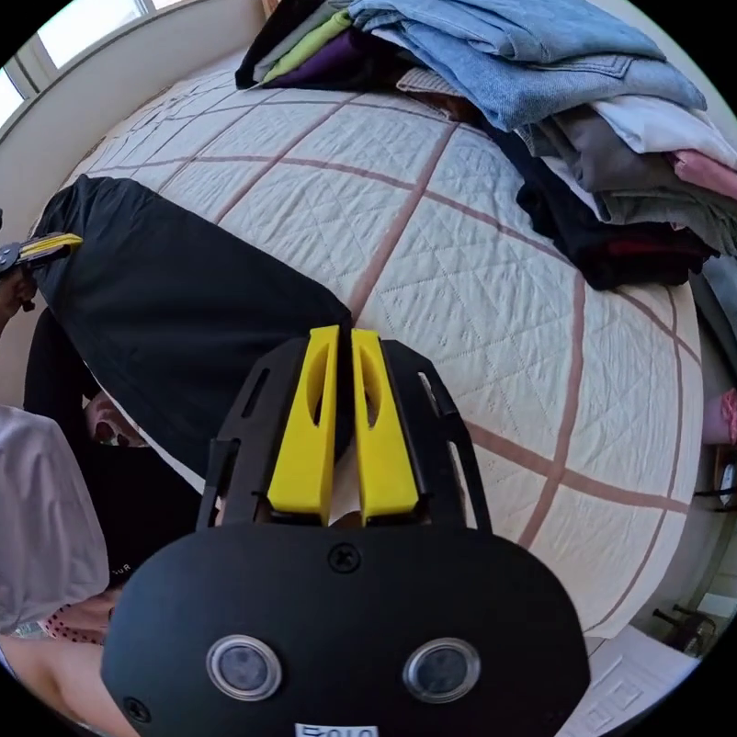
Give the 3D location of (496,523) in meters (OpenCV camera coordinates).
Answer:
(0.093, 0.110, 0.152)

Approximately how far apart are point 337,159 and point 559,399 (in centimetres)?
34.2

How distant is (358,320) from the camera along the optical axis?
192 millimetres

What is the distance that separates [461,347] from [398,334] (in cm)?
4.9

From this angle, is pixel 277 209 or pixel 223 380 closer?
pixel 223 380

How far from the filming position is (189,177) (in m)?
0.258

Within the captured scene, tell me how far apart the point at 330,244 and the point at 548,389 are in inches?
8.65

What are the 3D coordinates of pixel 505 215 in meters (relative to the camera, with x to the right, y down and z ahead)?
(0.151, -0.164, 0.227)

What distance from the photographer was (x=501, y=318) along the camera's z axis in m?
0.193

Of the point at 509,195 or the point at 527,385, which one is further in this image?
the point at 509,195

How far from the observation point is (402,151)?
0.253 metres

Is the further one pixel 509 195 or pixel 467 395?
pixel 509 195

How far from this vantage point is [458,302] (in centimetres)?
19.6

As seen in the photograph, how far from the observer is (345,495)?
0.551 ft

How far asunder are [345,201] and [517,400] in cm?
24.0

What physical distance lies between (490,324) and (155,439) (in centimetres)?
29.9

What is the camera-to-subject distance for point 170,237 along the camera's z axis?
213 mm

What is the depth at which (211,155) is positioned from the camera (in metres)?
0.270

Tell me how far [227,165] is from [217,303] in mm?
247

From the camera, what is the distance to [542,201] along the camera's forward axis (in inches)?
8.03

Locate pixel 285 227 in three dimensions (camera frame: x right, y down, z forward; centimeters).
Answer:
(-7.9, -13.7, 21.8)
